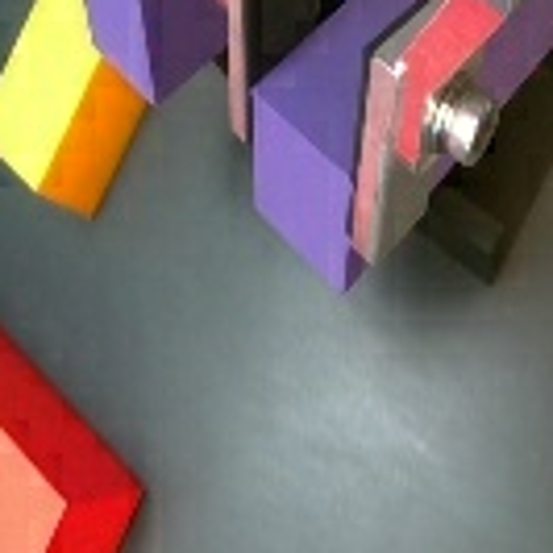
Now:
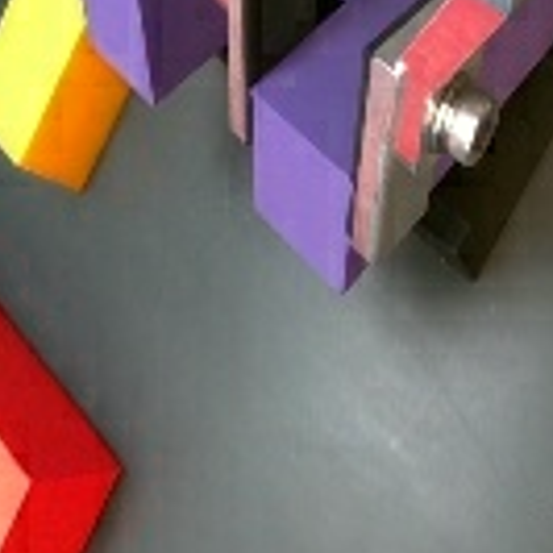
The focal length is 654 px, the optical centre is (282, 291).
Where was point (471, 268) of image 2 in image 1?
[491, 272]
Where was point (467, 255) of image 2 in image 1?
[486, 259]
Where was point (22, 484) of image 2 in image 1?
[56, 512]
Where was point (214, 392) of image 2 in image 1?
[236, 409]
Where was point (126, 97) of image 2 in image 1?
[139, 120]
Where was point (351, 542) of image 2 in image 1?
[381, 545]
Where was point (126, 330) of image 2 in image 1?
[144, 353]
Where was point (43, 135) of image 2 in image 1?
[59, 161]
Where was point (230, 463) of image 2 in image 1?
[256, 477]
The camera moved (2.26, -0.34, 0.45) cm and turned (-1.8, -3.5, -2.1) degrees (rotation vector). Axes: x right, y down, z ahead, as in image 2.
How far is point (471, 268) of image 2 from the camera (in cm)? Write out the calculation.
Same point in image 1: (491, 272)
Lens distortion: small
Without the rotation = (491, 272) rotated by (1.8, 3.5, 2.1) degrees = (537, 259)
Shift in x = 537 - 471 = 66 px
Pixels from centre = 537 - 282 = 255 px
Depth = (focal length × move right - pixels from centre × move ahead) / shift = (654 × 2.26 - 255 × 0.45) / 66 = (1478.04 - 114.75) / 66 = 1363.29 / 66 = 20.7 cm
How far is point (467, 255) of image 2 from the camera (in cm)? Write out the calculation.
Same point in image 1: (486, 259)
Lens distortion: small, but non-square pixels can throw off triangulation
Depth by eye ≈ 20.6 cm
